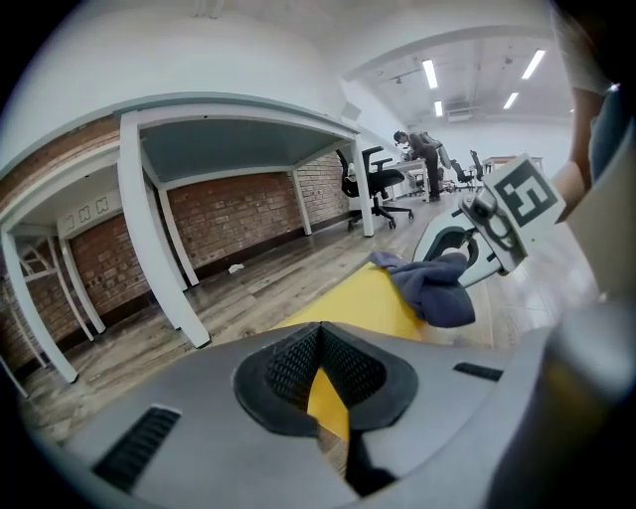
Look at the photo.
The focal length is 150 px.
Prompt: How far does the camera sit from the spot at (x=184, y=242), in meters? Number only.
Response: 0.845

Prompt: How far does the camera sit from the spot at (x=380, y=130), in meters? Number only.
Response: 2.582

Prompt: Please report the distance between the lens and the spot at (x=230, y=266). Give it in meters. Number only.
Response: 1.088

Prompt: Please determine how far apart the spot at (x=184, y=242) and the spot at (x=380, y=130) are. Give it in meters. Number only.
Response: 3.777

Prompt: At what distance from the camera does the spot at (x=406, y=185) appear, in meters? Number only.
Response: 3.987

